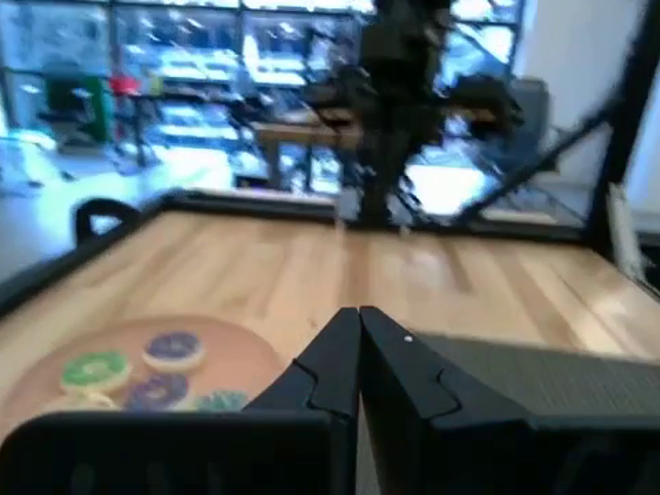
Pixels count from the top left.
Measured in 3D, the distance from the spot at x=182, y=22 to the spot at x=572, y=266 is 397 centimetres.
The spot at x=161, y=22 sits 376 centimetres from the camera.
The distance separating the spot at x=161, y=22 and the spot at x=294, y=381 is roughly 440 centimetres.
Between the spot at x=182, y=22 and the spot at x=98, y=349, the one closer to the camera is the spot at x=98, y=349.
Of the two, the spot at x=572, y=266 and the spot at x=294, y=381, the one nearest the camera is the spot at x=294, y=381.
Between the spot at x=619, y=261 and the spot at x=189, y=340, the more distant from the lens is the spot at x=619, y=261.
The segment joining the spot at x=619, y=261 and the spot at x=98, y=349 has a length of 69 centimetres.
